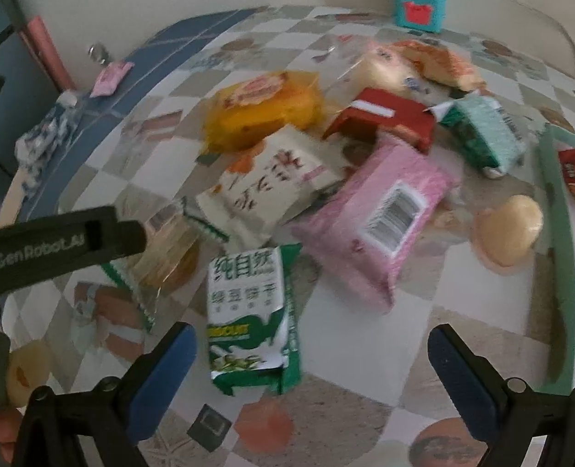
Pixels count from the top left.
Seen from the camera, the surface at [521, 241] lies at a depth of 11.9 cm.
The surface at [352, 69] appears at a camera distance of 19.6 cm.
Of the two, the surface at [516, 411] and the surface at [392, 100], the farther is the surface at [392, 100].
